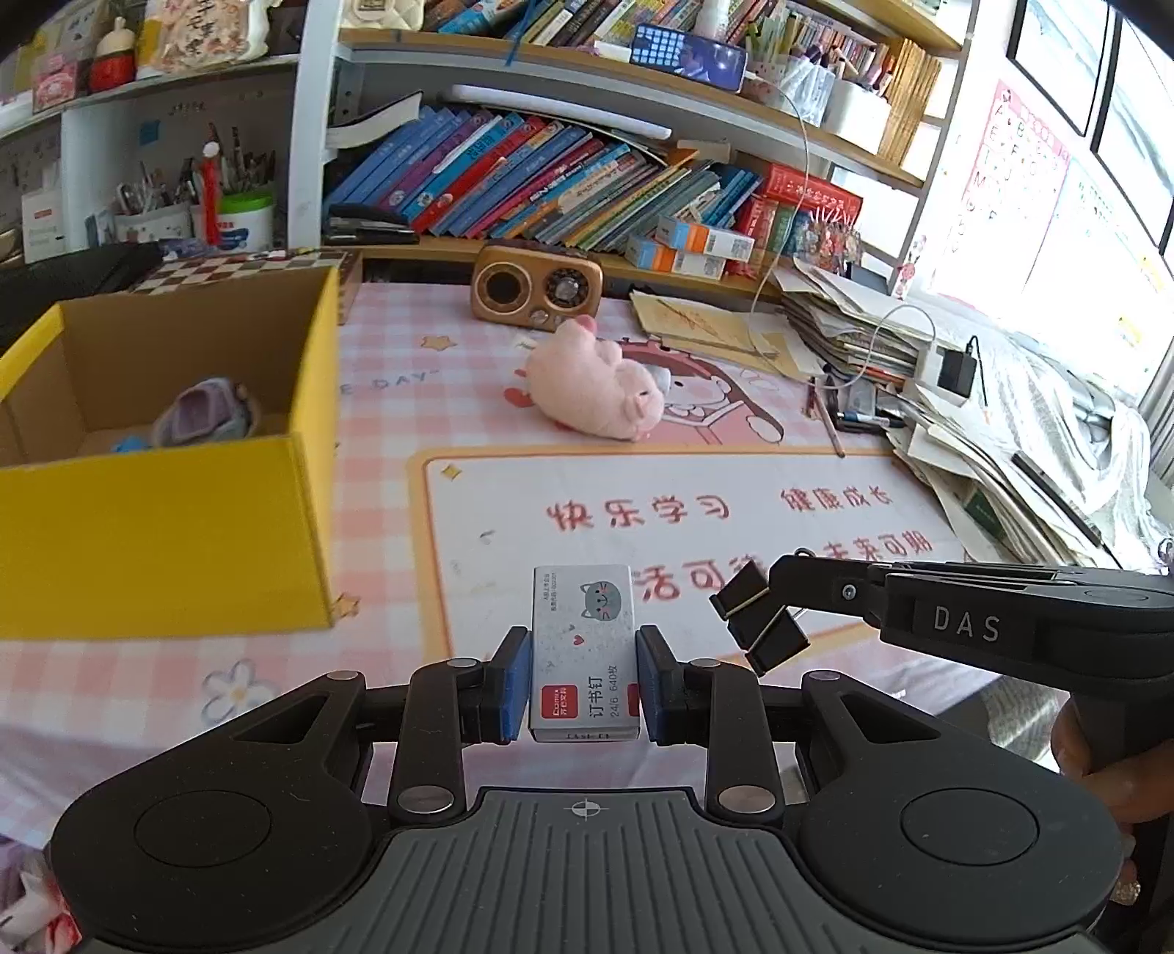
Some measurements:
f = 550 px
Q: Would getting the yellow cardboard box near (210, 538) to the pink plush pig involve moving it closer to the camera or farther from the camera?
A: Farther
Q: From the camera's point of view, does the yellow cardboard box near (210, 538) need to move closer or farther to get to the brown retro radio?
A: Farther
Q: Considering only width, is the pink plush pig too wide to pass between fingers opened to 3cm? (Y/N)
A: Y
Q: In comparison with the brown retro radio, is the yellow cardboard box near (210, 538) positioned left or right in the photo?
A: Left
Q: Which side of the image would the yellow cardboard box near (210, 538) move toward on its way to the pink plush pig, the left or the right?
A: Right
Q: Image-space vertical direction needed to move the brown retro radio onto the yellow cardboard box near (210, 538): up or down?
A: Down
